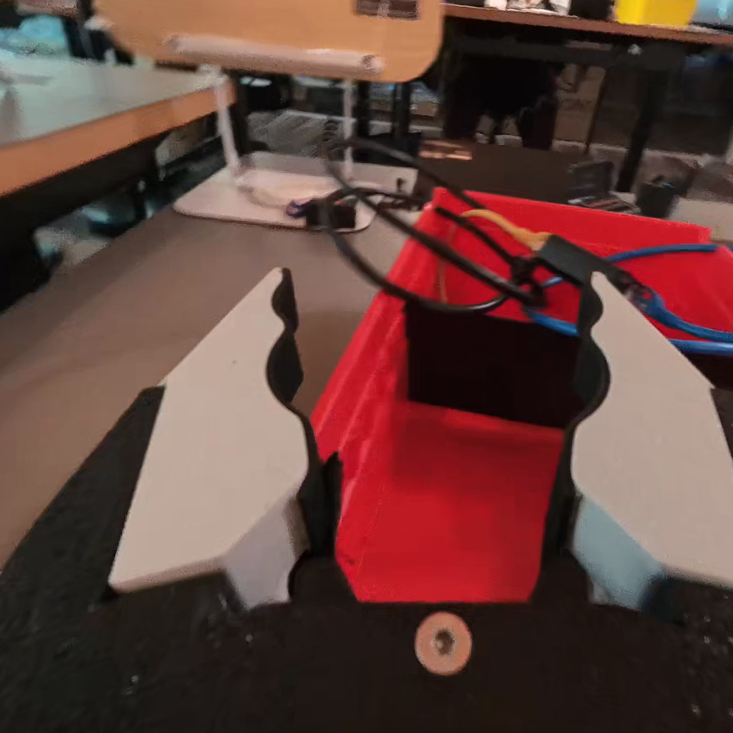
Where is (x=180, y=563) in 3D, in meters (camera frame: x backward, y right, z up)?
(-0.068, -0.022, -0.024)

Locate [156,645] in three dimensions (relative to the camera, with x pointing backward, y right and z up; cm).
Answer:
(-6.1, -2.2, -3.0)

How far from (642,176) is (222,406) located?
3.646m

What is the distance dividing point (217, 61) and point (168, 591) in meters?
0.549

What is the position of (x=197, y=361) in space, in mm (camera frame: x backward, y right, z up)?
(-101, -32, 2)

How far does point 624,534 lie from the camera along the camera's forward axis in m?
0.062

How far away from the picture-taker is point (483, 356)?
26.8cm

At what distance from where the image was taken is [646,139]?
1750 mm

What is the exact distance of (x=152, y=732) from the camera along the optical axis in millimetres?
51

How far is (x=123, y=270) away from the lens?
452mm

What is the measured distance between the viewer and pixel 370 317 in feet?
0.716

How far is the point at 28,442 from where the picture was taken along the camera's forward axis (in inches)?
11.88

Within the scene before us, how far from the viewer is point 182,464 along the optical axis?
0.081 meters

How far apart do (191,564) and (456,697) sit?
3.7 centimetres

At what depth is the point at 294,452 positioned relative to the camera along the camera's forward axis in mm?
80
